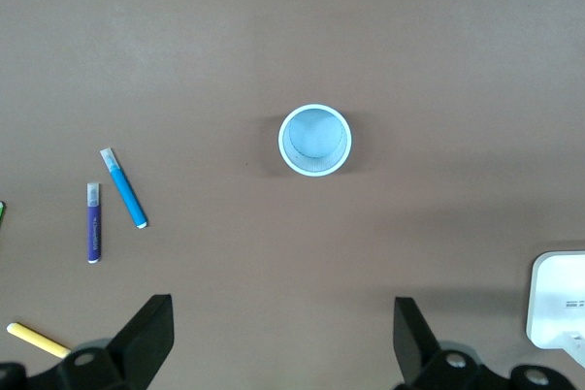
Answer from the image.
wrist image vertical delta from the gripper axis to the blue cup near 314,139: Up by 6 cm.
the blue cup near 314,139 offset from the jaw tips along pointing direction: 40 cm.
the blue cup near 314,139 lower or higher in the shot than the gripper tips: Higher.
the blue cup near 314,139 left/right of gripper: Right.
